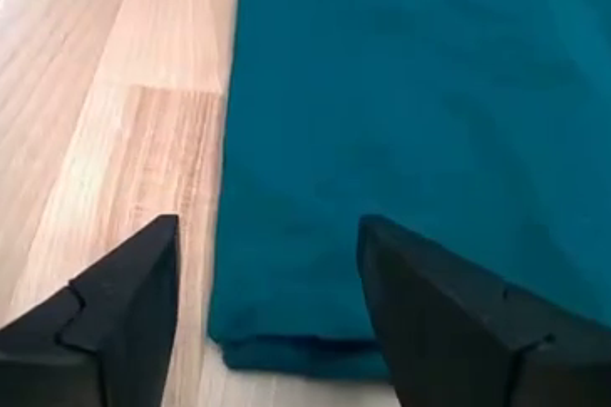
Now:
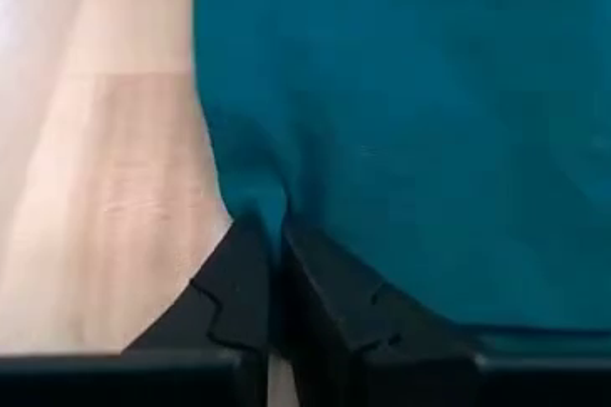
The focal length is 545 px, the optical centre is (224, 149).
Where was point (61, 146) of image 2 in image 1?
[92, 145]
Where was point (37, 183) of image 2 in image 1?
[69, 176]
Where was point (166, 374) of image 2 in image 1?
on the gripper
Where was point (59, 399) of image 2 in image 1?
on the gripper
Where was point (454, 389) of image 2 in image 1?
on the gripper
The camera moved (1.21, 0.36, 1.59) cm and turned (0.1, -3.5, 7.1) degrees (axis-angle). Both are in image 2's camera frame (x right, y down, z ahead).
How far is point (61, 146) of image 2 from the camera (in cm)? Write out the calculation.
Match in image 1: (92, 145)
Lens distortion: small
Corrected for the turn = (92, 145) rotated by (-0.1, 3.5, -7.1) degrees = (127, 160)
Shift in x = 127 - 61 = 66 px
Pixels from centre = 127 - 224 = -97 px
Depth = (focal length * move right - pixels from centre * move ahead) / shift = (545 * 1.21 - (-97) * 1.59) / 66 = (659.45 - (-154.23)) / 66 = 813.68 / 66 = 12.3 cm
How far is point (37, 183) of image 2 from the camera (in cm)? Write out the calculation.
Match in image 1: (69, 176)
Lens distortion: small
Corrected for the turn = (69, 176) rotated by (-0.1, 3.5, -7.1) degrees = (109, 193)
Shift in x = 109 - 37 = 72 px
Pixels from centre = 109 - 224 = -115 px
Depth = (focal length * move right - pixels from centre * move ahead) / shift = (545 * 1.21 - (-115) * 1.59) / 72 = (659.45 - (-182.85)) / 72 = 842.3 / 72 = 11.7 cm
